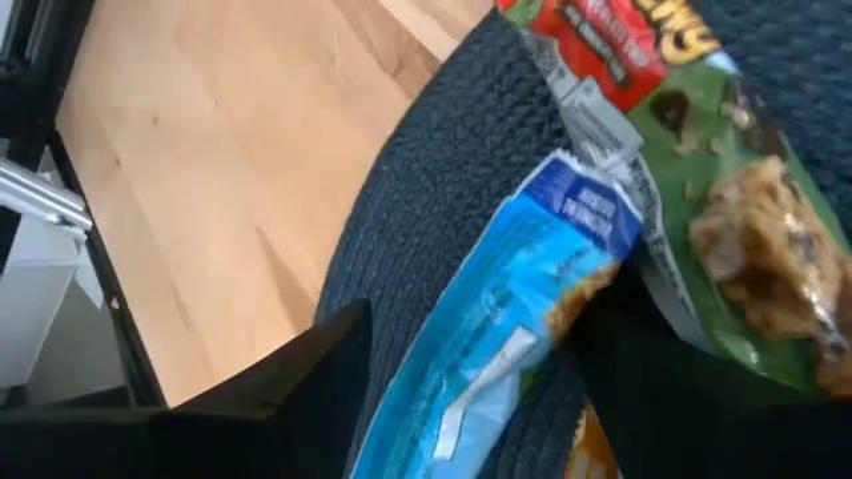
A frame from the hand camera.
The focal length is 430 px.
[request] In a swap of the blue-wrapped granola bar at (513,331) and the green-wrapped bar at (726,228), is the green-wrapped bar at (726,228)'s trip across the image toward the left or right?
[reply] left
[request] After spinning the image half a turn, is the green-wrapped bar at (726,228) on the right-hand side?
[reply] no
